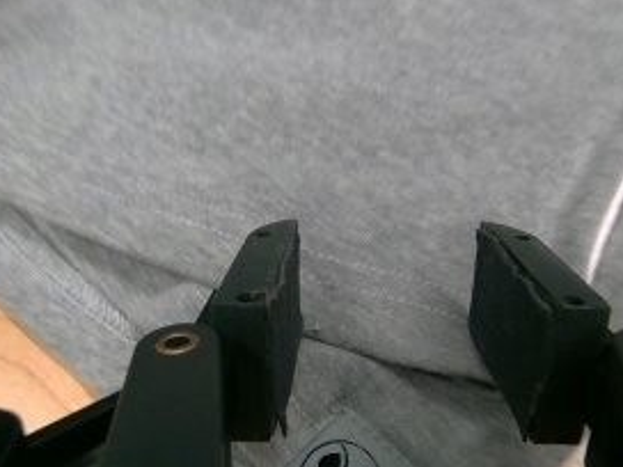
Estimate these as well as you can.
Input: Estimate how far from the lens the point at x=74, y=10 is. (Unit: cm)
Output: About 17.2 cm
Input: Estimate how far from the lens the point at x=596, y=440 is. (Unit: cm)
Output: About 6.4 cm
Input: Estimate how far from the lens the point at x=420, y=161 is. (Unit: cm)
Output: About 12.3 cm
Input: Estimate how far from the lens the point at x=117, y=12 is. (Unit: cm)
Output: About 16.6 cm
